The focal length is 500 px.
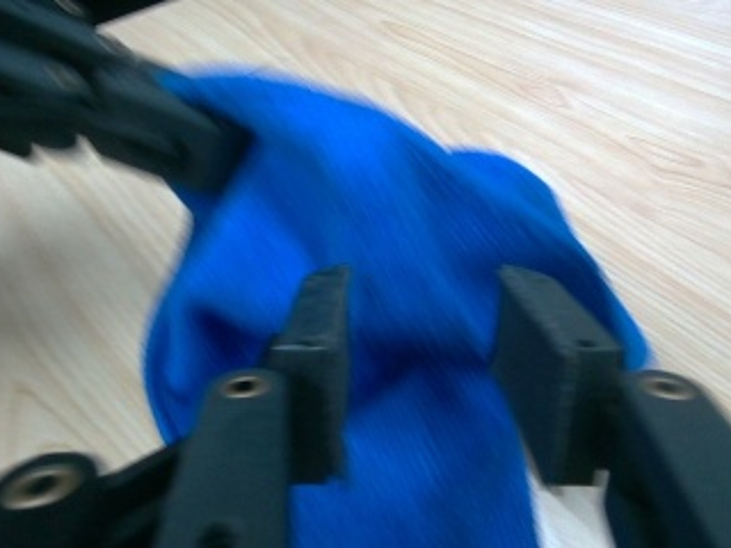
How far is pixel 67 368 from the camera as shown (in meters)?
0.189

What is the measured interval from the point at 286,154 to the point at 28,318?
0.146 m

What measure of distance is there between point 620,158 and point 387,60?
0.157 meters

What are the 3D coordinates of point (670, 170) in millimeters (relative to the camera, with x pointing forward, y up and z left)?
(230, 49, -145)

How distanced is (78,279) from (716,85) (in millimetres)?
343

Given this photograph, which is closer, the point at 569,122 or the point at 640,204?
the point at 640,204

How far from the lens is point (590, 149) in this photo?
0.245m

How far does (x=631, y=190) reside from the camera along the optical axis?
22.3cm

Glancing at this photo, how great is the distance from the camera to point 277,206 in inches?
5.49

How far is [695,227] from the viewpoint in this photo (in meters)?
0.206

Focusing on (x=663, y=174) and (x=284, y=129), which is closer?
(x=284, y=129)

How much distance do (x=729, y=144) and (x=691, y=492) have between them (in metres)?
0.256

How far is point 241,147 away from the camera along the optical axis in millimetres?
133

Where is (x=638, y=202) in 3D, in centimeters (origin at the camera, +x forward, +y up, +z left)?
(21.9, 3.2, -12.3)

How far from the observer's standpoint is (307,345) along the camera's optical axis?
72mm

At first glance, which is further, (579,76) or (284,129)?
(579,76)

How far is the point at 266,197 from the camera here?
13.8 centimetres
